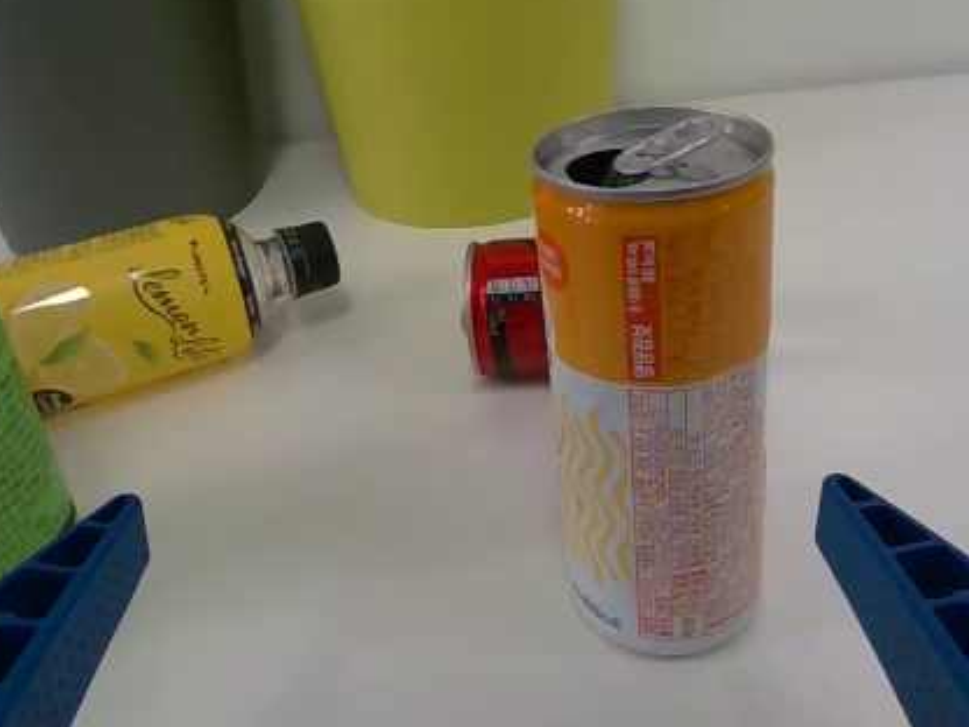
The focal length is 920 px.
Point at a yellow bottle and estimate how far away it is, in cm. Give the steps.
Location: (126, 308)
Opposite edges: (149, 227), (192, 368)
Size in the image = √((192 − 149)² + (368 − 227)²) = 147 px
Physical size ≈ 6.0 cm
Distance = focal length × physical size ÷ size in the image = 920 × 6.0 ÷ 147 = 37.6 cm
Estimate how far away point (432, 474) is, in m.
0.314
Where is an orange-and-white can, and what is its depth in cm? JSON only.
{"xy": [655, 262], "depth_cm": 18.3}
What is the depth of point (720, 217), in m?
0.180
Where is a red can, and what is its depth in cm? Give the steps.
Location: (504, 325)
Opposite edges: (495, 241), (509, 375)
Size in the image = √((509 − 495)² + (375 − 241)²) = 135 px
Physical size ≈ 5.1 cm
Distance = focal length × physical size ÷ size in the image = 920 × 5.1 ÷ 135 = 34.8 cm
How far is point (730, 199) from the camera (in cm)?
18.0
